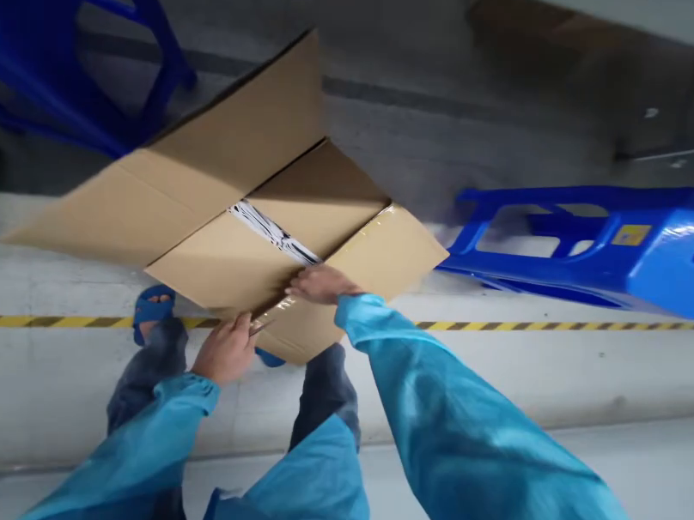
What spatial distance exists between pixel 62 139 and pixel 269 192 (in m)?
0.435

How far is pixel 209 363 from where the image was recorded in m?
0.320

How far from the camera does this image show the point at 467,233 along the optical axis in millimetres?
903

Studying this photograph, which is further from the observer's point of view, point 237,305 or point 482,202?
point 482,202

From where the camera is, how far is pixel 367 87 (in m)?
0.770

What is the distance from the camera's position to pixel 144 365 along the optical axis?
41.3 centimetres

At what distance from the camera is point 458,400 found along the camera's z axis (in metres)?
0.259

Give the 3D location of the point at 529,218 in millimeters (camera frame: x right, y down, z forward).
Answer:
(609, -198, 1113)

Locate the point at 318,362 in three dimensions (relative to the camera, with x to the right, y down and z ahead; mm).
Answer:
(-79, 349, 699)

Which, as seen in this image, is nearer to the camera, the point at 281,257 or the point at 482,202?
the point at 281,257

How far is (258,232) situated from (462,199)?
2.290 ft

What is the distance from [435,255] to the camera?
676mm

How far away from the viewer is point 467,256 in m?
0.875

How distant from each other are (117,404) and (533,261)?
96.3cm

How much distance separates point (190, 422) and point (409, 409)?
21.7cm

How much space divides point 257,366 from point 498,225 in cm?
106.9

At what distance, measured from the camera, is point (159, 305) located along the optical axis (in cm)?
65.7

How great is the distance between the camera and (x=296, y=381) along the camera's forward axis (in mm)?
933

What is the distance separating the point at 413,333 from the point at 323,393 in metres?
0.382

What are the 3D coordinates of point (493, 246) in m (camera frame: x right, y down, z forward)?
(0.491, -0.069, 1.093)
